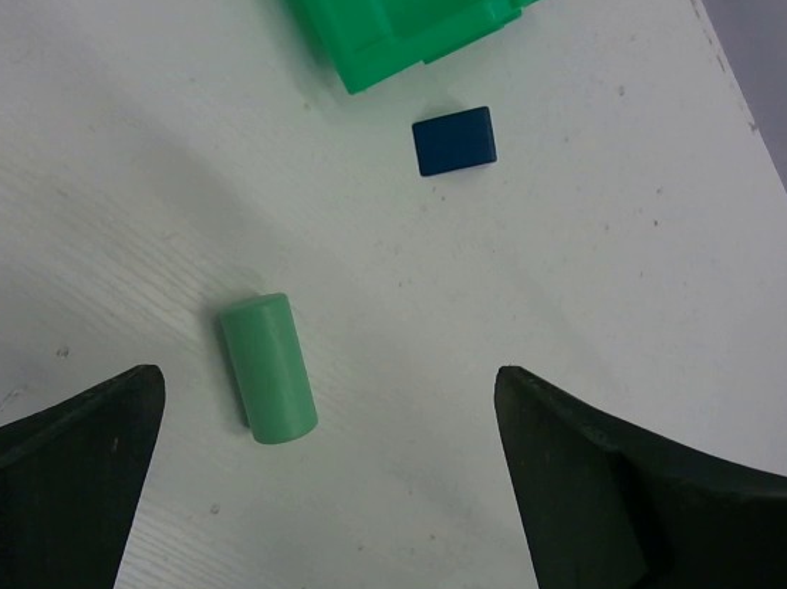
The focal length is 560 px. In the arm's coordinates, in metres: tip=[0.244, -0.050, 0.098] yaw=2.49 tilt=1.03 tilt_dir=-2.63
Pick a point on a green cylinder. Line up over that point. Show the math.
Green cylinder: pixel (270, 368)
Spot straight below the gripper: (198, 383)
Gap right in the picture ≈ 0.020 m
Gap up in the picture ≈ 0.008 m
Picture right, in the arm's axes = (cos(yaw), sin(yaw)) = (cos(2.49), sin(2.49)) = (-0.795, 0.606)
Picture up, in the arm's axes = (-sin(yaw), cos(yaw)) = (-0.606, -0.795)
Move = gap right × picture right + gap up × picture up = 0.020 × (-0.795, 0.606) + 0.008 × (-0.606, -0.795) = (-0.021, 0.006) m
Target = tip + move = (0.244, -0.050) + (-0.021, 0.006) = (0.223, -0.044) m
Distance to move = √((-0.021)² + 0.006²) = 0.022 m
Lined up already (within 0.02 m)? 0.022 ≥ 0.02, so no
